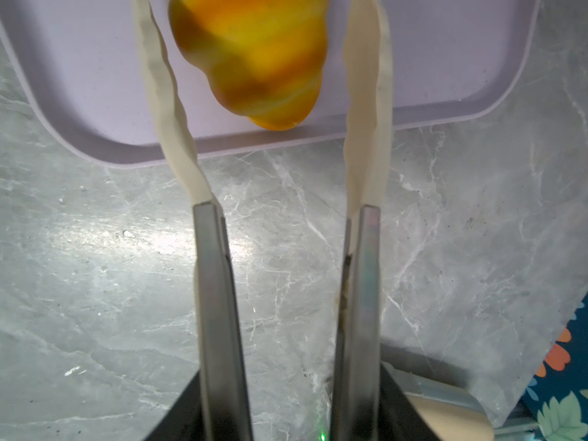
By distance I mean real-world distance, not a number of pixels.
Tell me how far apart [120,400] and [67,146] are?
188mm

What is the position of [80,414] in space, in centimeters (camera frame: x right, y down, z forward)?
(-16.7, 14.2, 19.5)

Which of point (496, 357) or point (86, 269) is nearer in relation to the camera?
point (86, 269)

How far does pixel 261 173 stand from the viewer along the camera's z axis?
15.5 centimetres

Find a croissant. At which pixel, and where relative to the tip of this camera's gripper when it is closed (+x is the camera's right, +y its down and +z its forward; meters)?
(257, 57), offset (-0.012, -0.107, -0.002)

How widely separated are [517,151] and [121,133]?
0.887 ft

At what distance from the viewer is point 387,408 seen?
0.203ft

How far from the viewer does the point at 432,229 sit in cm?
20.1

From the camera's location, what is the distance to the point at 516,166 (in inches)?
7.68

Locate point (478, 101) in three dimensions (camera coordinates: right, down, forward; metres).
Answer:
(0.122, -0.074, 0.163)

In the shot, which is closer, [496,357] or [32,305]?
[32,305]

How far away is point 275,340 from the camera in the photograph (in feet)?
0.686

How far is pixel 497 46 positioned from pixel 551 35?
1.73 inches

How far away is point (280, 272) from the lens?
0.186 metres

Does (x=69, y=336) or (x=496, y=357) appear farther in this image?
(x=496, y=357)

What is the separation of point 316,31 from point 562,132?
221 millimetres

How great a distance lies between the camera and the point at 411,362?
258 mm

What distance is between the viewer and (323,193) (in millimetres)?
169
